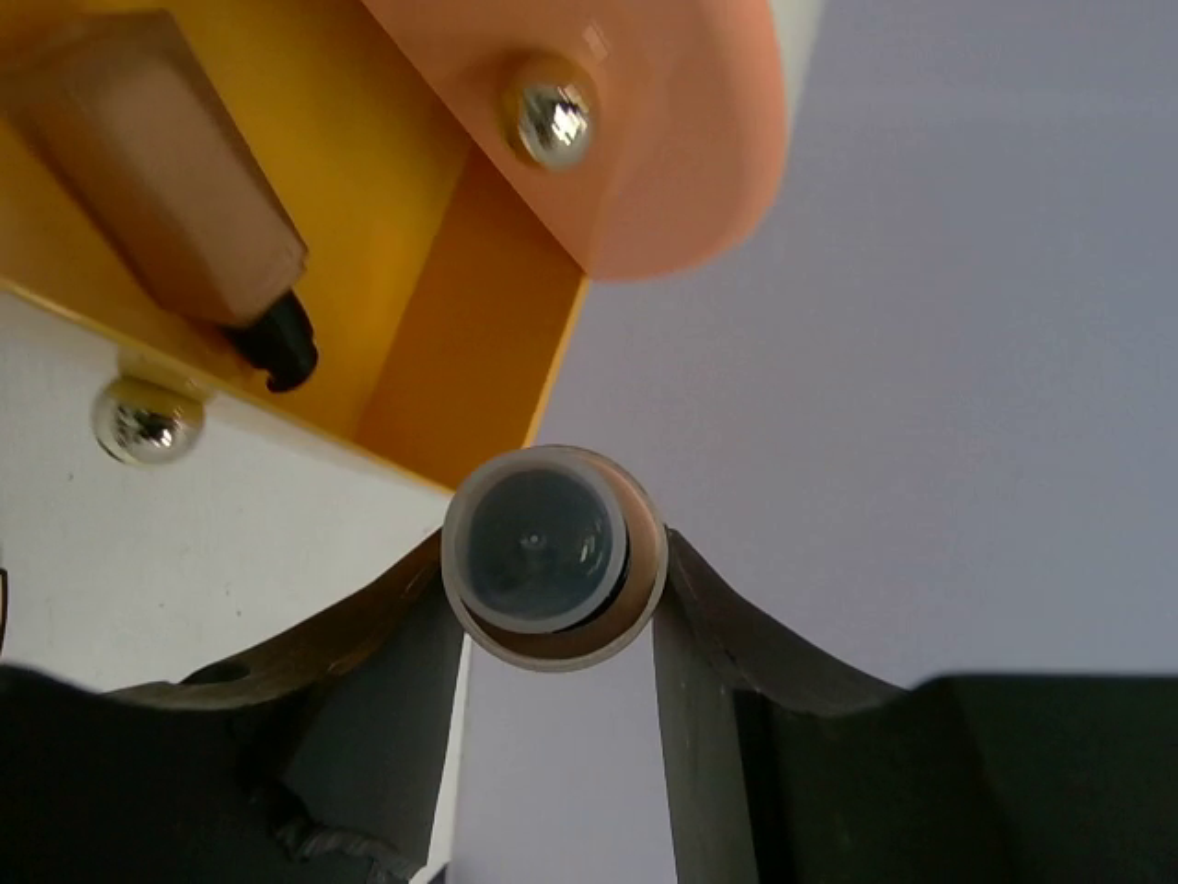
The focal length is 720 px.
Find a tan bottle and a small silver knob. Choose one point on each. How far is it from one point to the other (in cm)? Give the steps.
Tan bottle: pixel (113, 100), depth ≈ 15.0 cm
Small silver knob: pixel (150, 424), depth ≈ 15.8 cm
Gap across the image ≈ 6.8 cm
Depth gap = 15.8 − 15.0 = 0.8 cm
Distance = √(gap across the image² + depth gap²) = √(6.8² + 0.8²) = 6.8 cm
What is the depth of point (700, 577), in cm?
10.8
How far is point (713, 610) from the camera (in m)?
0.094
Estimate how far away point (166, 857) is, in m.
0.046
